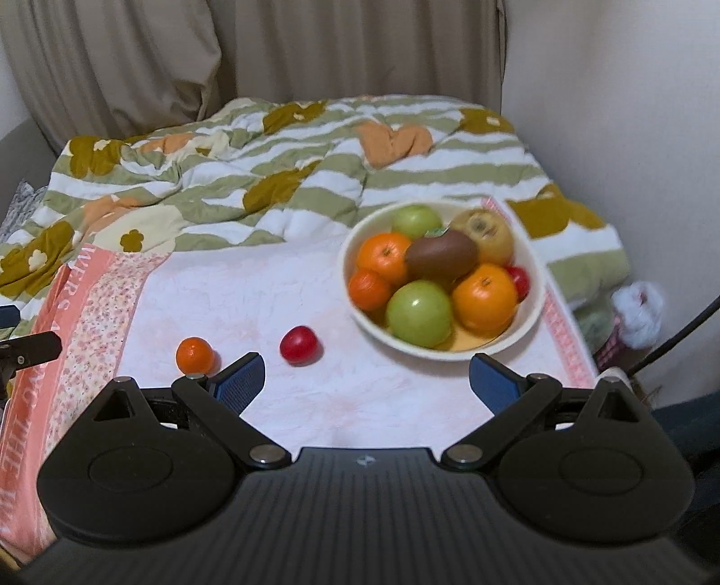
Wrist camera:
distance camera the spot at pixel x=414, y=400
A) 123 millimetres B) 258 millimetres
B)
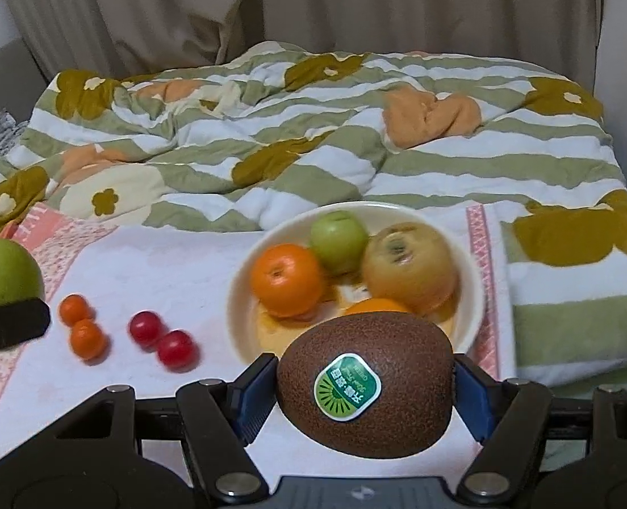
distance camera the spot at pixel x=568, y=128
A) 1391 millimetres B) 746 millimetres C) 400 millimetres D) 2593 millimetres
B)
